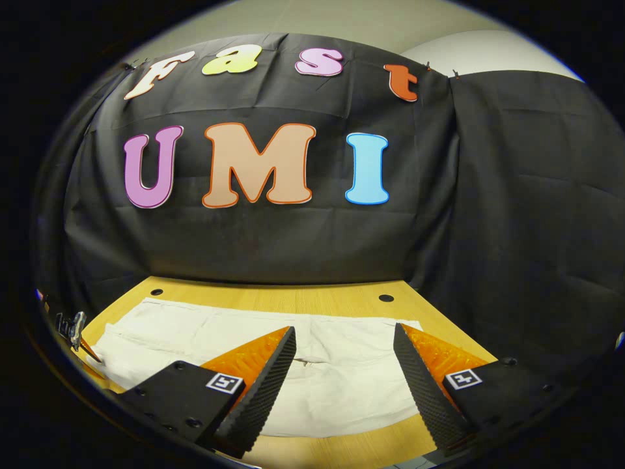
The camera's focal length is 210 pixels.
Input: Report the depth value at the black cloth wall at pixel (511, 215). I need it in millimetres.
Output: 497 mm.
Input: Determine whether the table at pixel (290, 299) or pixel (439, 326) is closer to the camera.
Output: Pixel (439, 326).
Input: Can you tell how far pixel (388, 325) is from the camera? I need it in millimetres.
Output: 480 mm.
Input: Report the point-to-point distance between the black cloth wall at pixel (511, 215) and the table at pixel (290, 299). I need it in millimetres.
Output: 867 mm.
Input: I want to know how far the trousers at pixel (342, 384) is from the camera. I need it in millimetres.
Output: 286 mm.
